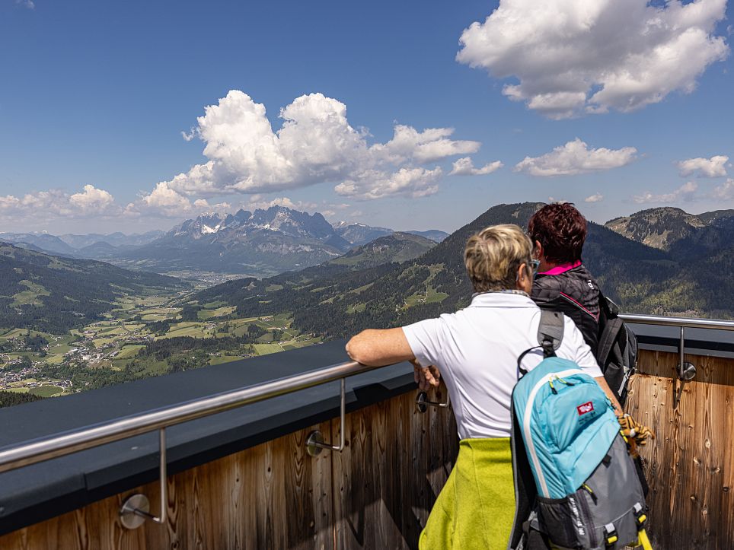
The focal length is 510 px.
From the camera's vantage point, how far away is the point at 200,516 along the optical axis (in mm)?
1733

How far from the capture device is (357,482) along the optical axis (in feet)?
7.71

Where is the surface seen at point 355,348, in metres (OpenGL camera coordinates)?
(-0.04, -0.27, -1.86)

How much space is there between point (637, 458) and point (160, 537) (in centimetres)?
167

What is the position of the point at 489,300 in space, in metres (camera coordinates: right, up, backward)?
(0.41, -0.09, -1.68)

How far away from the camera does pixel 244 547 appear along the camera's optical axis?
1.88 meters

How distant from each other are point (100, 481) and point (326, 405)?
871mm

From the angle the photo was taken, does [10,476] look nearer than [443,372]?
Yes

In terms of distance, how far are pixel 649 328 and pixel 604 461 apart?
2.48 metres

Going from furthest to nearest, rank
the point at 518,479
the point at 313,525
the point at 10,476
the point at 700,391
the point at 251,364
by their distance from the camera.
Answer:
the point at 700,391, the point at 251,364, the point at 313,525, the point at 518,479, the point at 10,476

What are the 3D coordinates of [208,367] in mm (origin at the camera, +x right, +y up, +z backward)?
(-785, -455, -2506)

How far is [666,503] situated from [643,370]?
89cm

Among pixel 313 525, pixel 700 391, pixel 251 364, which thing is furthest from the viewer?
pixel 700 391

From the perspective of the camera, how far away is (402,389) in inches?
94.2

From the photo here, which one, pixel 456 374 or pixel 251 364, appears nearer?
pixel 456 374

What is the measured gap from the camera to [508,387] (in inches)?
63.2

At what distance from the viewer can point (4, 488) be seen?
1.22 metres

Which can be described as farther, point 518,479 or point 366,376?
point 366,376

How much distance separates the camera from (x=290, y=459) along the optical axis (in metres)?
2.04

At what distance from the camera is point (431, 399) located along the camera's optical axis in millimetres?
2711

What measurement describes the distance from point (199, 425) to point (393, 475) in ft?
3.94

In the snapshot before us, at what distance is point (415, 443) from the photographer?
2643 millimetres

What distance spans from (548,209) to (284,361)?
1493 mm
